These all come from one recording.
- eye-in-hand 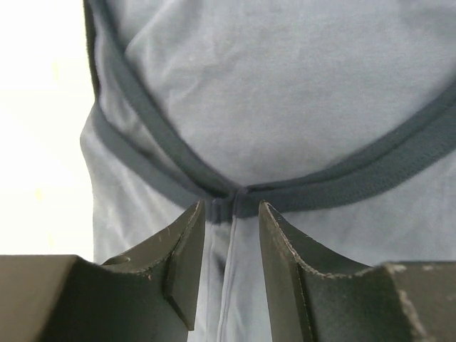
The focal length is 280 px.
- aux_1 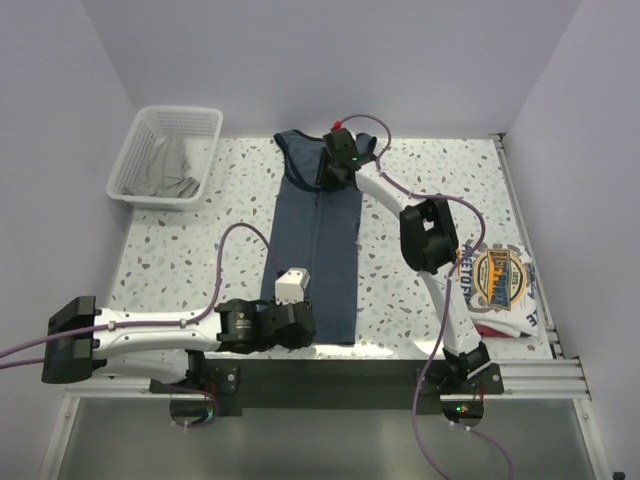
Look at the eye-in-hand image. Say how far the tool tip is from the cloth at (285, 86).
About 3.0 inches straight-line.

